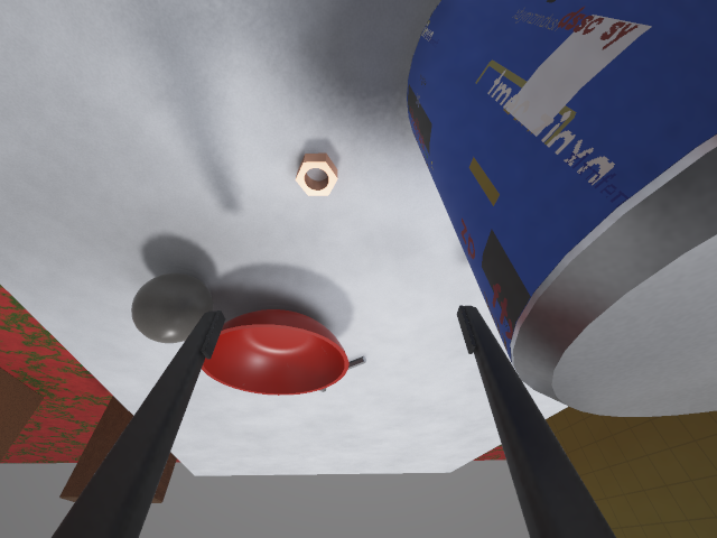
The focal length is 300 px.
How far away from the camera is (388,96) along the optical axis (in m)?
0.116

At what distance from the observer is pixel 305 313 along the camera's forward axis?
0.214 metres

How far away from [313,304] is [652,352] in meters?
0.182

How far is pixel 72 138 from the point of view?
0.122 m

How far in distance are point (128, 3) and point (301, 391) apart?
9.26 inches

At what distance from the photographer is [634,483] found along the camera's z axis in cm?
45.0

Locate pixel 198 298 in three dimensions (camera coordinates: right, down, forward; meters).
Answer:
(-0.088, 0.016, 0.164)

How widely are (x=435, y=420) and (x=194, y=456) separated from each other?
38.2 centimetres

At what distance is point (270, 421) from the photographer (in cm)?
37.2

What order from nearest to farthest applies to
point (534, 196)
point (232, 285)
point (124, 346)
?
1. point (534, 196)
2. point (232, 285)
3. point (124, 346)

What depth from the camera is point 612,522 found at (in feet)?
1.561

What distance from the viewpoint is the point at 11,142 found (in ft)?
0.401

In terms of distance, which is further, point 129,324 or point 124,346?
point 124,346

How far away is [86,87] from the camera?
0.110 metres

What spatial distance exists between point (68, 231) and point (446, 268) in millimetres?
209

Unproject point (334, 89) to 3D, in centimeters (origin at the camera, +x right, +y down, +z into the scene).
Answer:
(-0.9, -6.8, 11.3)

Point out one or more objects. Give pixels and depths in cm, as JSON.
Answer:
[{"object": "can", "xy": [583, 188], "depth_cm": 3.2}, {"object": "nut", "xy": [313, 184], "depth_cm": 13.7}, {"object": "bowl", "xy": [277, 354], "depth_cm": 24.3}, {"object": "ball", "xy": [170, 307], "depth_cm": 15.4}]

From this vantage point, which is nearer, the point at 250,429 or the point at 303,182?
the point at 303,182
